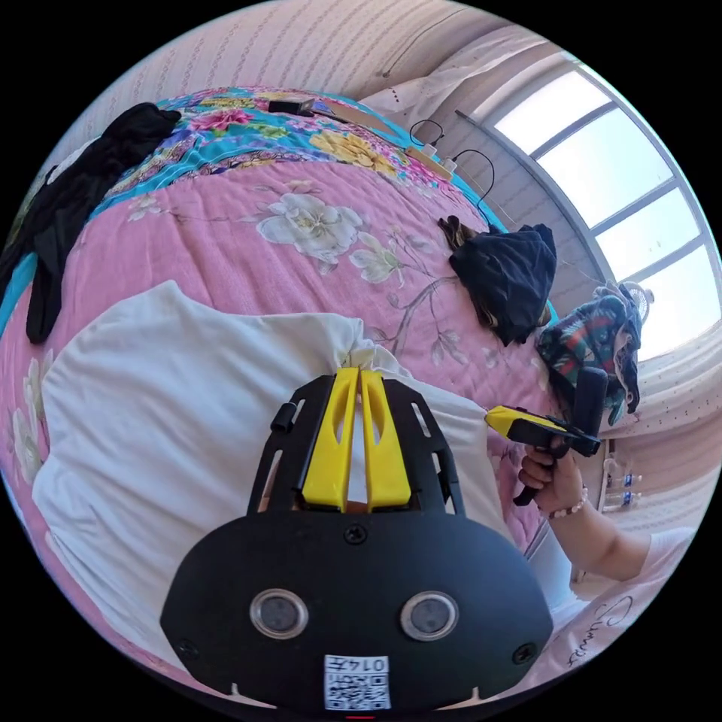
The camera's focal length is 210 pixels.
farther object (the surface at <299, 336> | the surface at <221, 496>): The surface at <299, 336>.
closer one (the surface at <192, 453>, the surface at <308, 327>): The surface at <192, 453>.
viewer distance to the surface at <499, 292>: 251 millimetres.
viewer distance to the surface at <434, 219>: 306 millimetres.
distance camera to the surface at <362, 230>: 210 millimetres.
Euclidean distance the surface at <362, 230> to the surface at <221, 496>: 276 millimetres.
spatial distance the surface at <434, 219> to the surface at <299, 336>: 332 millimetres.
